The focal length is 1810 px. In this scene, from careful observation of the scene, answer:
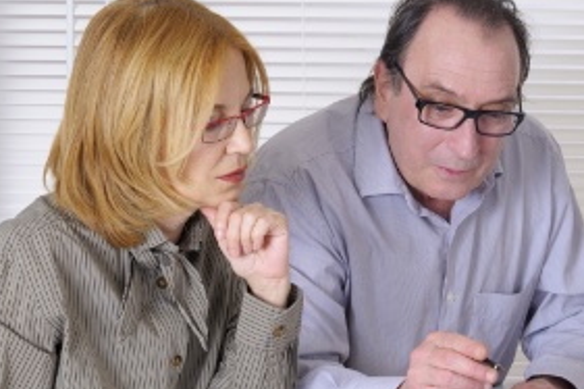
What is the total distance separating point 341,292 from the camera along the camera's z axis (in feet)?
9.32

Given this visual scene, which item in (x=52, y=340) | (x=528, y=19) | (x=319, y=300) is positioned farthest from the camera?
(x=528, y=19)

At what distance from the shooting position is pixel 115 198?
7.52 ft

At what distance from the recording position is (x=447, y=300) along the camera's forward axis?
114 inches

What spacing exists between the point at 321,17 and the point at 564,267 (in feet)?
3.71

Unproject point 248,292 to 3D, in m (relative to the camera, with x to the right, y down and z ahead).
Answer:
(-0.06, 0.13, 2.38)

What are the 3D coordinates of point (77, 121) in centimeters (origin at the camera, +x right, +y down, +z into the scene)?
(-27, -9, 231)

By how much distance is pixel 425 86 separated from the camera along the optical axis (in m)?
2.77

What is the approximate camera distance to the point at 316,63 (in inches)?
153

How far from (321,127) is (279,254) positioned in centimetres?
64

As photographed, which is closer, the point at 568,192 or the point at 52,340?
the point at 52,340

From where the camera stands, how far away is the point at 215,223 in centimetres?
231

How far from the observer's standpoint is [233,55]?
2294mm

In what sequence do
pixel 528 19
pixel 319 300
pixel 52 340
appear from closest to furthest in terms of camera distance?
1. pixel 52 340
2. pixel 319 300
3. pixel 528 19

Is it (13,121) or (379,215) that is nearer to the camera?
(379,215)

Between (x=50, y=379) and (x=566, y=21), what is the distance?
1887 millimetres

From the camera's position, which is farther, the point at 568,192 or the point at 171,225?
the point at 568,192

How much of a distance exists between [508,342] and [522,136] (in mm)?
342

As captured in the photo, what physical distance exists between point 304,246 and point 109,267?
526mm

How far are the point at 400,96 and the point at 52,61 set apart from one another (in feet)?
4.28

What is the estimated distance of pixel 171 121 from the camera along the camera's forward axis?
88.8 inches

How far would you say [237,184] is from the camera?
2.32 meters

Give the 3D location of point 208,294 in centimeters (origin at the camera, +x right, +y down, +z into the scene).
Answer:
(-11, 13, 247)
